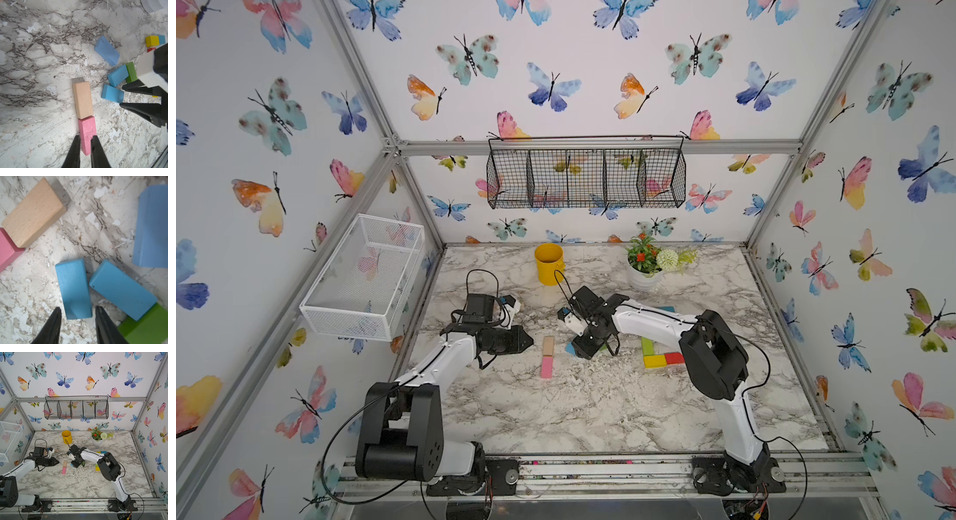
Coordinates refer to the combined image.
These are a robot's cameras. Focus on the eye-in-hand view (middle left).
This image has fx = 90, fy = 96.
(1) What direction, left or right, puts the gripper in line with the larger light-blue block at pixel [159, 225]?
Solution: right
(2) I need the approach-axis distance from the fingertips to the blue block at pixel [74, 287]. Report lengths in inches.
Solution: 0.4
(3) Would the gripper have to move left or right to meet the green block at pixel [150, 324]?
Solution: right
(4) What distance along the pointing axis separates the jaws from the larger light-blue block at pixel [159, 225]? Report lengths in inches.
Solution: 0.7
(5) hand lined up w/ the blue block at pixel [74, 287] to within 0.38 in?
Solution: nope
